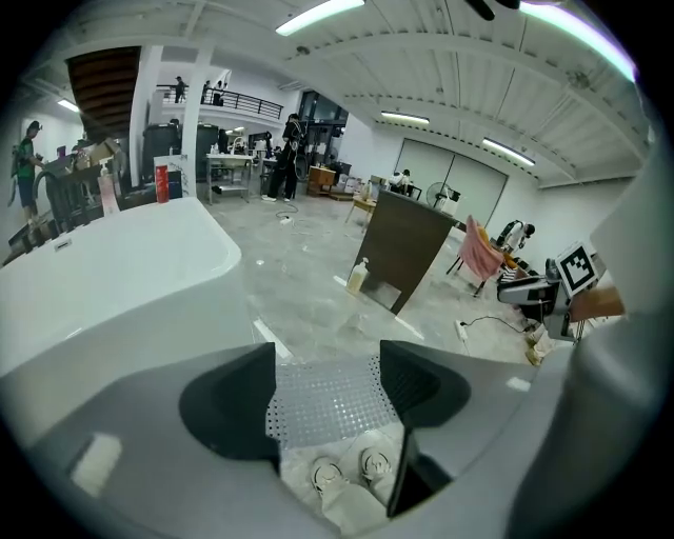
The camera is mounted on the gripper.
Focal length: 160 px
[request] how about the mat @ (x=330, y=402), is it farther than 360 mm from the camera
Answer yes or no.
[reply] Yes.
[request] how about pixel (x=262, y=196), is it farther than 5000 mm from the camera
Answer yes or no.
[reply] No.
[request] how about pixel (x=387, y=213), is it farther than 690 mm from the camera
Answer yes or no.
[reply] Yes.
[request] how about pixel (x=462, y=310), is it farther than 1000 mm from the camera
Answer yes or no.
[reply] Yes.
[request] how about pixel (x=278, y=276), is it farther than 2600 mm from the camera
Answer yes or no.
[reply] No.
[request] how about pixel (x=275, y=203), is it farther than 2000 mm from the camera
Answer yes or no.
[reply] Yes.
